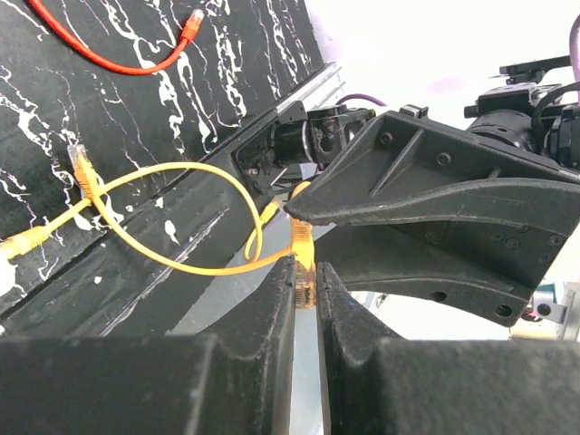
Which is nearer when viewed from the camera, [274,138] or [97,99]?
[97,99]

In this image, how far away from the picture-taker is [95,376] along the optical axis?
3.2 centimetres

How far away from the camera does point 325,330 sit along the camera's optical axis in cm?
8.3

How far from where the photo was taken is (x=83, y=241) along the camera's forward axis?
337 millimetres

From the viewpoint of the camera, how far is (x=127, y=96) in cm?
37.6

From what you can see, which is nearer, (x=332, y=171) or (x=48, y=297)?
(x=332, y=171)

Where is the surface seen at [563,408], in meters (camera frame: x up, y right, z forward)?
(-0.015, 0.021, 0.029)

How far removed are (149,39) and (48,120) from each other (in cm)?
14.1

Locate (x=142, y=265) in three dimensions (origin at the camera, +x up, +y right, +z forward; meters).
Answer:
(-0.047, -0.142, 0.387)

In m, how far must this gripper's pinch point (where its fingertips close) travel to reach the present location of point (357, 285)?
0.04

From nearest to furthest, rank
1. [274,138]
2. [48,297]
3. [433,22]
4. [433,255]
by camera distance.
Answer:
[433,255] → [48,297] → [274,138] → [433,22]

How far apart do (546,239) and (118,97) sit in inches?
14.08

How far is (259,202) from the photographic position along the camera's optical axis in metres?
0.54

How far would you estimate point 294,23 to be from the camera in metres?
0.64

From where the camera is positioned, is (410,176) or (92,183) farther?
(92,183)

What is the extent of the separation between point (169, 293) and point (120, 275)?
0.06 meters

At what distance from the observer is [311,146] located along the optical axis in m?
0.52

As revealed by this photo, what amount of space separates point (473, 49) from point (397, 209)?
0.62 metres

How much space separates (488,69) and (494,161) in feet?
1.93

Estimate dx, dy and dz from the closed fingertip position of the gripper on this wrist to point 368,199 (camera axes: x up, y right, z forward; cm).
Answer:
(2.6, 2.6, 0.8)

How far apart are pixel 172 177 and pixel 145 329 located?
155 millimetres

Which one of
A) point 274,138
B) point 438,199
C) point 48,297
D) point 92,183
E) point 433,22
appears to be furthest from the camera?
point 433,22

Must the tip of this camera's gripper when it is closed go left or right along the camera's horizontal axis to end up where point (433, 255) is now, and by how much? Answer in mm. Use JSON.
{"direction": "right", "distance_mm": 66}

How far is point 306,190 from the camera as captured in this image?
0.16 metres

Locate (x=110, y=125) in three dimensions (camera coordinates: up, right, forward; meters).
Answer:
(0.083, -0.161, 0.359)

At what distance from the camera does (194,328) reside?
43.8 centimetres

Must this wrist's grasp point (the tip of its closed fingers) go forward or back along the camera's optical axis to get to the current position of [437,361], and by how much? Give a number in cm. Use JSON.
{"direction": "back", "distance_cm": 11.8}
